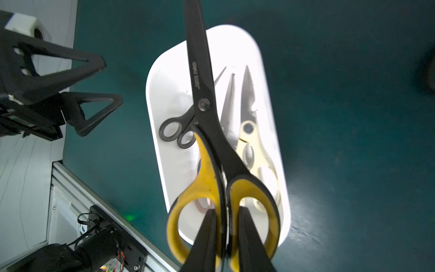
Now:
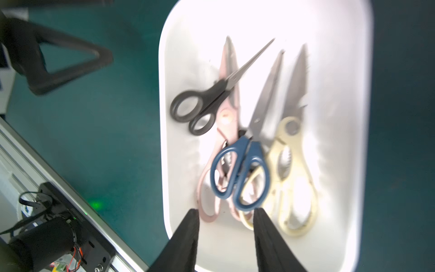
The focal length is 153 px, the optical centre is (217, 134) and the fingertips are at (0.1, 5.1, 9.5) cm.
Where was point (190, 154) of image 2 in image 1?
[182, 163]
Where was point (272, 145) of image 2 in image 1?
[238, 144]
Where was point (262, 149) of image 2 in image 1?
[230, 149]
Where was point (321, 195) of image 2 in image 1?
[280, 176]
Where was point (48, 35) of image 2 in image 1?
[83, 97]
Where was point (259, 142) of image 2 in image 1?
[229, 144]
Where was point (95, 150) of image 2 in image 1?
[122, 174]
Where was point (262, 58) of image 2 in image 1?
[220, 82]
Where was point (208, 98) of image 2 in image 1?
[185, 121]
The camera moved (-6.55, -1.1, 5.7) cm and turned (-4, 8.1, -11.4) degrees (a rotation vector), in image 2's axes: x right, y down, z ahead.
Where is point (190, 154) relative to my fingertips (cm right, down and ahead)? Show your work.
Same point in image 1: (182, 163)
Lens distortion: small
With the camera's turn undone = (182, 163) rotated by (4, -8.1, 11.4) degrees = (155, 143)
Shift in x = 155 − 190 = -35 px
Pixels from centre = 155 − 217 = -62 px
Depth = (focal length × move right − pixels from centre × move ahead) ÷ shift = (153 × (-6.55) − (-62) × 5.7) ÷ (-35) = (-1002.15 − (-353.4)) ÷ (-35) = -648.75 ÷ (-35) = 18.5 cm
Right of the camera ≈ -3.4 cm
Down from the camera ≈ 2.2 cm
Offset = (right, down, depth) − fingertips = (-3.4, 2.2, 18.5) − (0.1, 5.1, 9.5) = (-3.5, -2.9, 9.0) cm
Is that point where the fingertips would close? no
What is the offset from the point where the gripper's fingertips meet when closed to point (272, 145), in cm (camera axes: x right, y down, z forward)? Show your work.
Same point in image 1: (238, 144)
Lens distortion: small
With the camera's turn undone = (238, 144) rotated by (4, -8.1, 11.4) degrees = (215, 135)
Shift in x = 215 − 272 = -57 px
Pixels from centre = 215 − 217 = -2 px
Depth = (focal length × move right − pixels from centre × move ahead) ÷ shift = (153 × (-6.55) − (-2) × 5.7) ÷ (-57) = (-1002.15 − (-11.4)) ÷ (-57) = -990.75 ÷ (-57) = 17.4 cm
Right of the camera ≈ 6.3 cm
Down from the camera ≈ 1.1 cm
Offset = (right, down, depth) − fingertips = (6.3, 1.1, 17.4) − (0.1, 5.1, 9.5) = (6.2, -4.0, 7.9) cm
Is that point where the fingertips would close? no
